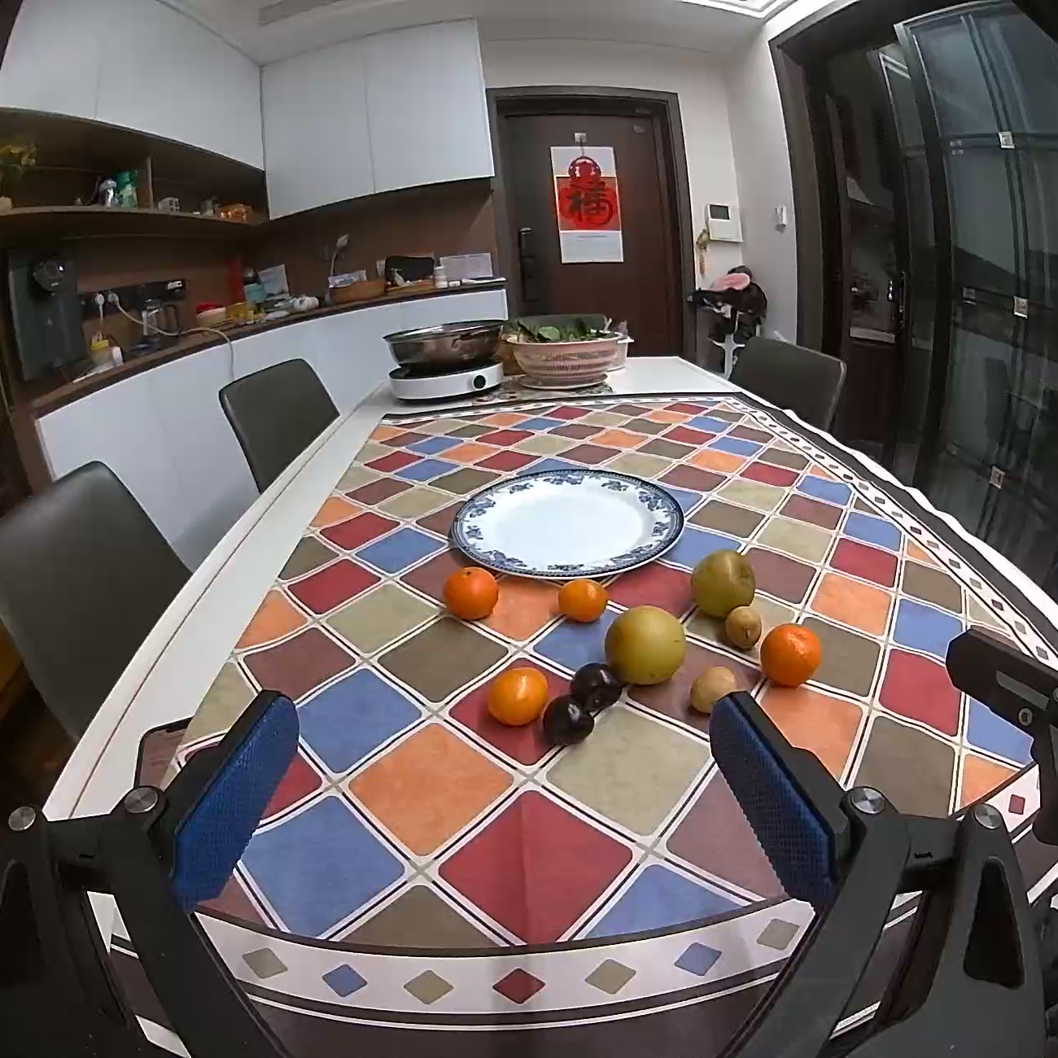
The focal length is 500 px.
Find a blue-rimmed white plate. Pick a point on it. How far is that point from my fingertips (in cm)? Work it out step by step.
Where the fingertips would meet: at (503, 683), depth ~ 13.1 cm
Blue-rimmed white plate: at (548, 523), depth ~ 48.0 cm
Ahead = object depth - fingertip depth = 48.0 - 13.1 = 34.9 cm
Right of the fingertips ~ 4.2 cm
Down from the fingertips ~ -6.3 cm
Distance = sqrt(ahead**2 + right**2 + down**2) = sqrt(34.9**2 + 4.2**2 + (-6.3)**2) = 35.7 cm
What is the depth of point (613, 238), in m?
2.174
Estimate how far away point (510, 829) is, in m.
0.218
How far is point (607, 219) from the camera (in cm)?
212.3
